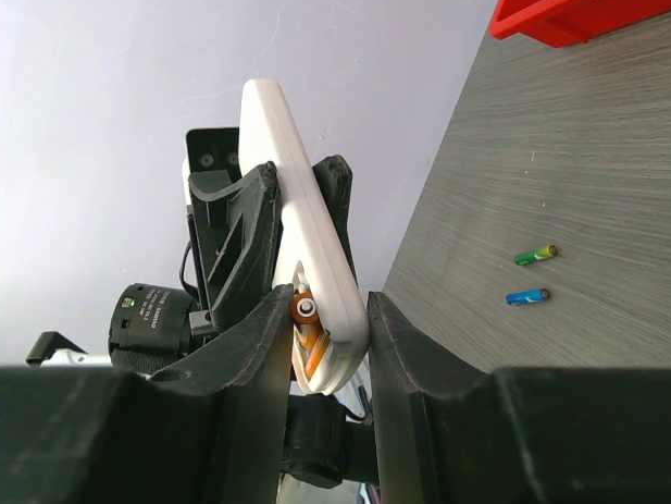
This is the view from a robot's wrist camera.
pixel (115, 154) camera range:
0.64 m
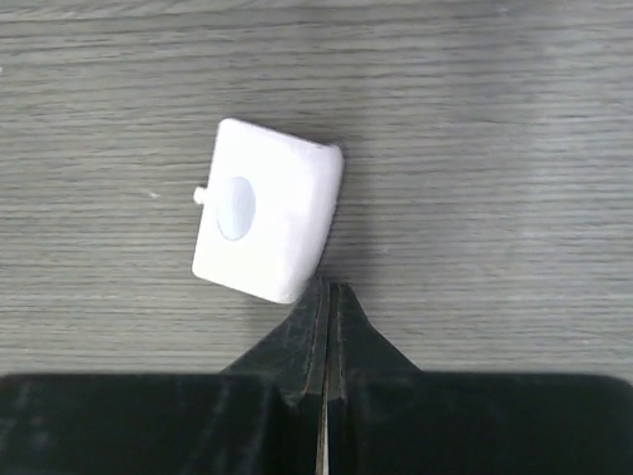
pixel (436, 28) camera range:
0.12 m
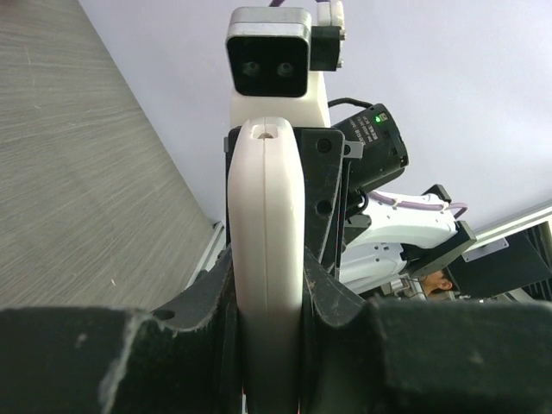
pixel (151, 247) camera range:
0.51 m
